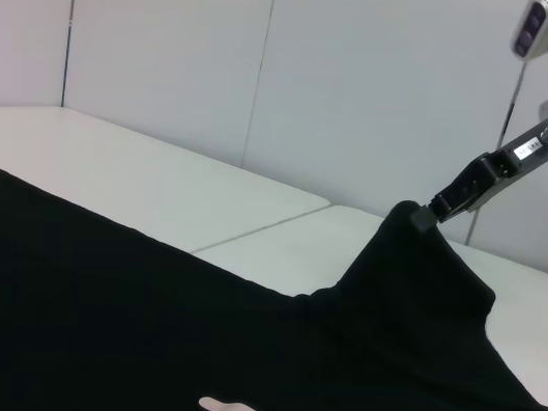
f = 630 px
Input: hey which is further back, the spot at (522, 119) or the raised peak at (411, 274)
Output: the spot at (522, 119)
Input: Distance of the spot at (78, 20) from the lens?
Output: approximately 101 cm
Input: Tell me the distance from the camera to the spot at (376, 140).
Output: approximately 85 cm
Input: Checking: how far is the spot at (388, 113) from my camera right now?
Output: approximately 84 cm
Input: Can you tell how far the spot at (140, 237) is from the camera?
Output: approximately 60 cm
Input: How far off is the spot at (459, 311) from whoever took this picture?
Output: approximately 53 cm
